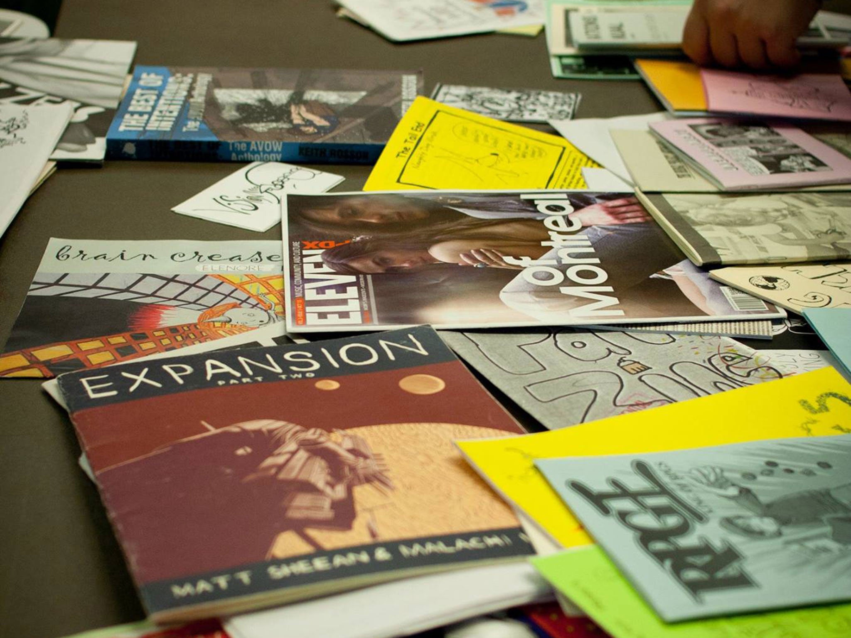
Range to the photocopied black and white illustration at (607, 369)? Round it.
62cm
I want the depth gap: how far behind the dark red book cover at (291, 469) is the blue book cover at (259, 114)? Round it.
29cm
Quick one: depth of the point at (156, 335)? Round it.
64cm
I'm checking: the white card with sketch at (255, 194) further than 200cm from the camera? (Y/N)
N
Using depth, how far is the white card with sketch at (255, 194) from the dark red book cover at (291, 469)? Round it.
26cm
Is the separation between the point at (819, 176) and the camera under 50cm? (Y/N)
N
